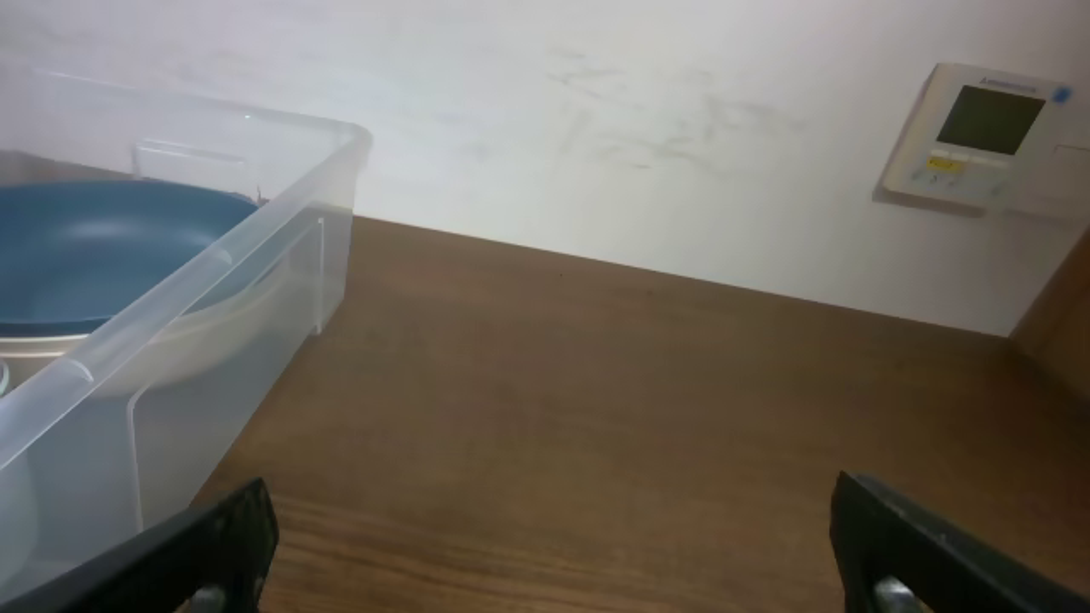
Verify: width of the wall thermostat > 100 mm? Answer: Yes.
